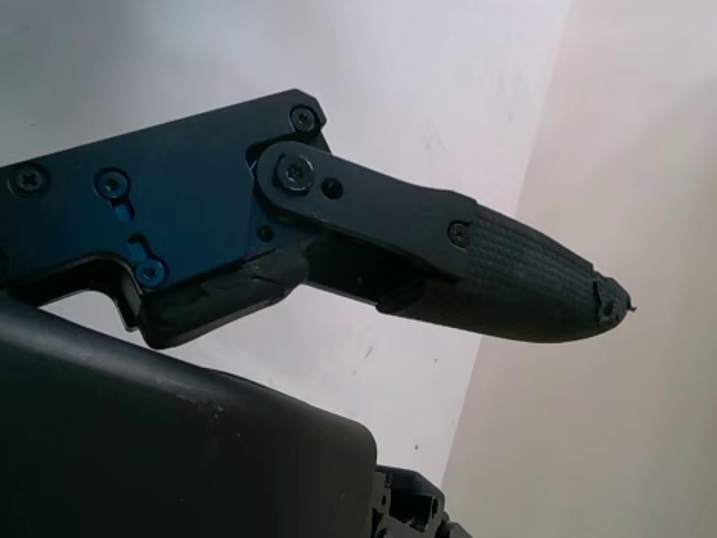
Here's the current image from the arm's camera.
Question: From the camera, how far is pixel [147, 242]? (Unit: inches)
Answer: The depth is 3.0 in.

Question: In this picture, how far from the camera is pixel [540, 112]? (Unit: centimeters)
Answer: Approximately 52.1 cm.

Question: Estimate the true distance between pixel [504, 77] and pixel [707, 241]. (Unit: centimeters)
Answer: Roughly 19.0 cm.

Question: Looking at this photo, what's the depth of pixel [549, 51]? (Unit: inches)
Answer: Maybe 20.7 in.

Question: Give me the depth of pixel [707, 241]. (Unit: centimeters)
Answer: Roughly 44.4 cm from the viewpoint.

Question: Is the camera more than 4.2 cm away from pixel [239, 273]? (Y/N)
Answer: Y.

